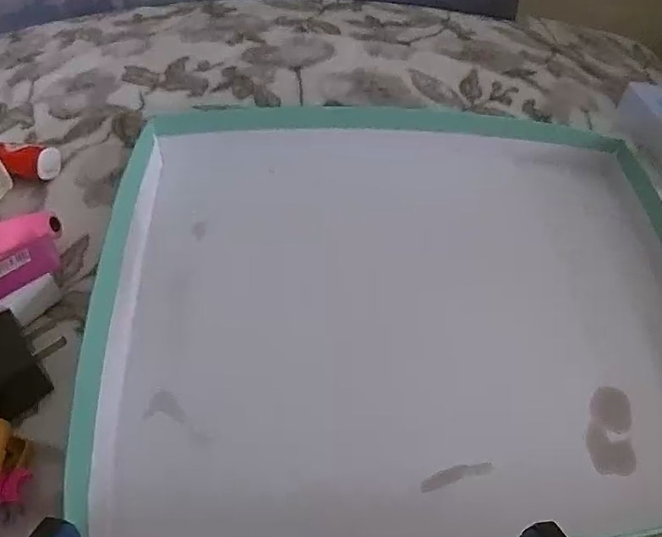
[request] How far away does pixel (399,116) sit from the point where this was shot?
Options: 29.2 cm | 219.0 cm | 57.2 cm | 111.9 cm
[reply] 29.2 cm
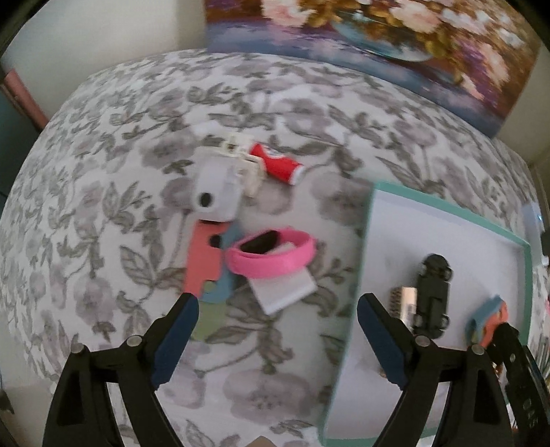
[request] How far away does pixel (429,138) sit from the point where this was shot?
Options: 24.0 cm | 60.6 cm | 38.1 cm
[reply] 24.0 cm
